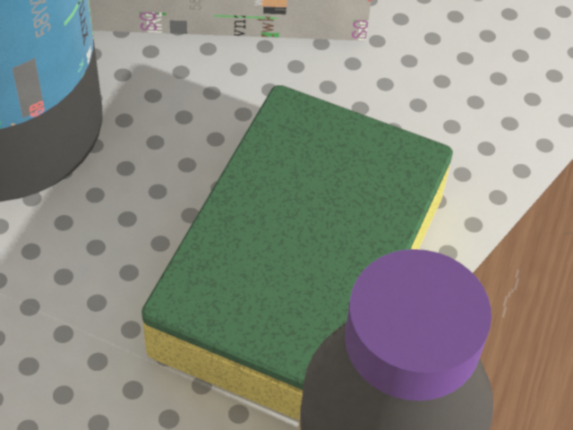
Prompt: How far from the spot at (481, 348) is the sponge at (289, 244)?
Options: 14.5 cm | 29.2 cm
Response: 14.5 cm

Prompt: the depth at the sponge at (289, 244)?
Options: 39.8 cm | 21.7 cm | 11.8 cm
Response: 39.8 cm

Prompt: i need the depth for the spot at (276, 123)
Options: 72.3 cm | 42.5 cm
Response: 42.5 cm

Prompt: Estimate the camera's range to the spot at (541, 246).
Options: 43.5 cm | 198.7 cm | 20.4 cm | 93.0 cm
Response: 43.5 cm

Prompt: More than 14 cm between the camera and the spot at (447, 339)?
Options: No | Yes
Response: Yes

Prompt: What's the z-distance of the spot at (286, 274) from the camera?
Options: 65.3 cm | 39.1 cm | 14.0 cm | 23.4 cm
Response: 39.1 cm

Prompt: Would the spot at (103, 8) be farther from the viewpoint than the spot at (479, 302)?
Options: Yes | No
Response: Yes

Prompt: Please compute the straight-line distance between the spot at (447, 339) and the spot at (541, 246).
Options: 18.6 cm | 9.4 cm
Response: 18.6 cm

